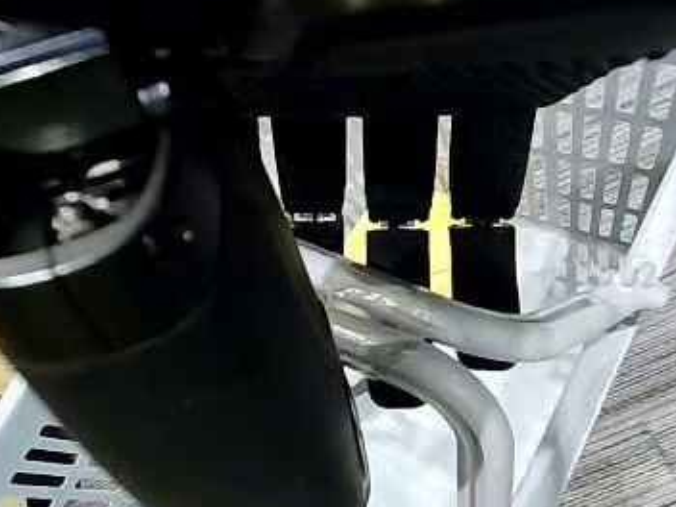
Taking 550mm as the threshold, is the spot at (x=577, y=114) beyond it from the camera?
no
Compare the depth of the spot at (x=650, y=225) and the spot at (x=150, y=411). Which is farther?
the spot at (x=650, y=225)
Identify the one closer to the camera: the spot at (x=579, y=125) or the spot at (x=479, y=89).
the spot at (x=479, y=89)
How far off is the spot at (x=16, y=396) from the spot at (x=150, y=411)?
around 282mm
Distance between the spot at (x=650, y=225) and the spot at (x=479, y=89) please
around 177mm
Check whether the distance from the camera to the spot at (x=16, y=396) exceeds 200mm.
yes
what depth is the spot at (x=465, y=81) at
around 75mm
